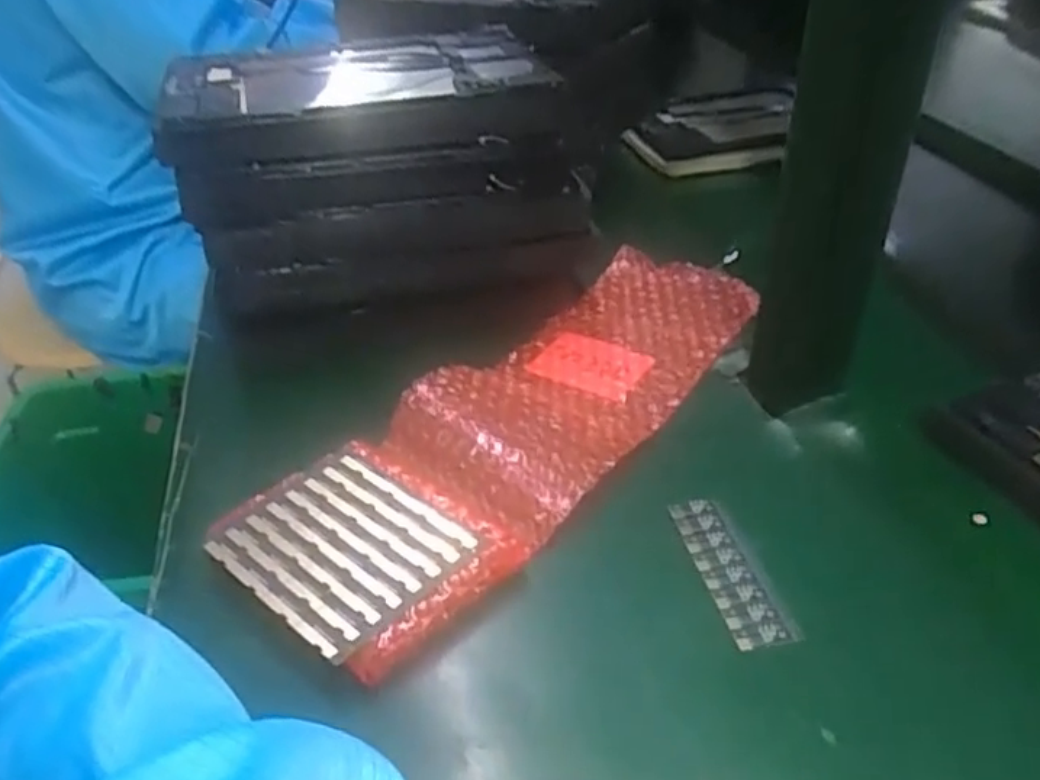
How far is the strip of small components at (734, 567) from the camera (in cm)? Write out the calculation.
Edges: (694, 499), (772, 647)
True size ≈ 8.1 cm
Size in pixels = √((772 − 694)² + (647 − 499)²) = 167 px
Focal length ≈ 830 px
Distance from the camera = focal length × true size ÷ size in pixels = 830 × 8.1 ÷ 167 = 40.3 cm
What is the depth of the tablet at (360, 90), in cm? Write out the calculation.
Edges: (157, 119), (563, 82)
True size ≈ 27.1 cm
Size in pixels = √((563 − 157)² + (119 − 82)²) = 408 px
Distance from the camera = focal length × true size ÷ size in pixels = 830 × 27.1 ÷ 408 = 55.1 cm
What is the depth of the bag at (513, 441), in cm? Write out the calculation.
Edges: (277, 620), (710, 268)
True size ≈ 33.4 cm
Size in pixels = √((710 − 277)² + (620 − 268)²) = 558 px
Distance from the camera = focal length × true size ÷ size in pixels = 830 × 33.4 ÷ 558 = 49.7 cm
